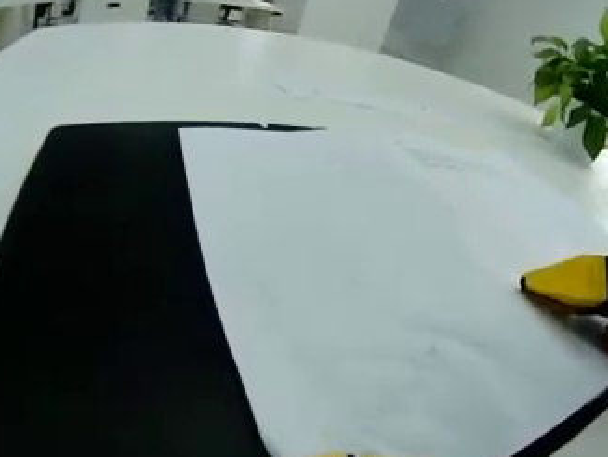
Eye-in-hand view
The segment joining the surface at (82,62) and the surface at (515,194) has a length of 56.5 centimeters.
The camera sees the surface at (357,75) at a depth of 68.0 centimeters.
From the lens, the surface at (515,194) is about 34.9 centimeters away.
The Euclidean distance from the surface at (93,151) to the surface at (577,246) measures 40.3 centimeters.
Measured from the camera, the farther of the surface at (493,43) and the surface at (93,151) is the surface at (493,43).
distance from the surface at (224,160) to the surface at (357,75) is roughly 49.6 centimeters
